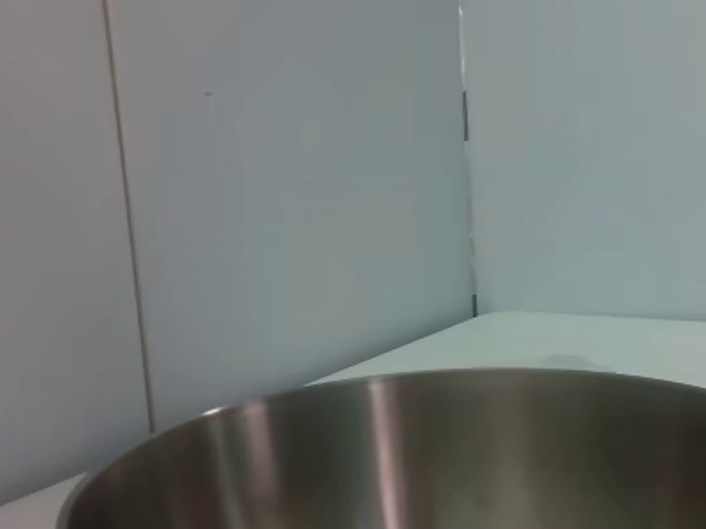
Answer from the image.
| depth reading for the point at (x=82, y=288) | 63.0 centimetres. |
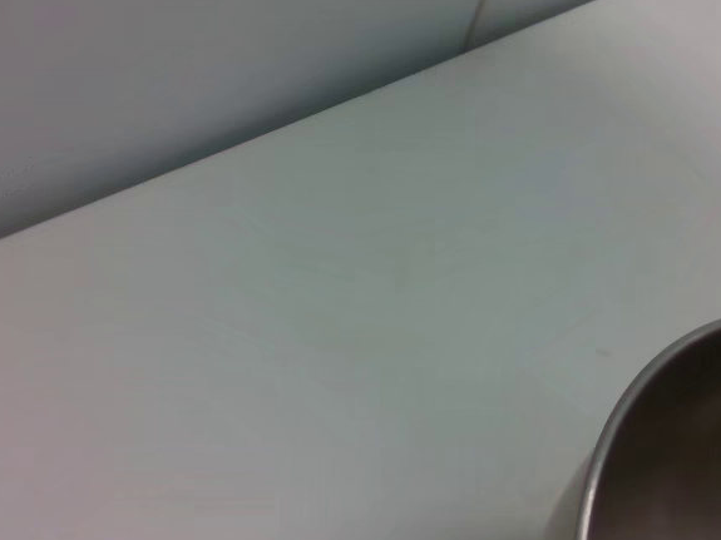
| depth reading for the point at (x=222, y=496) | 27.7 centimetres. |
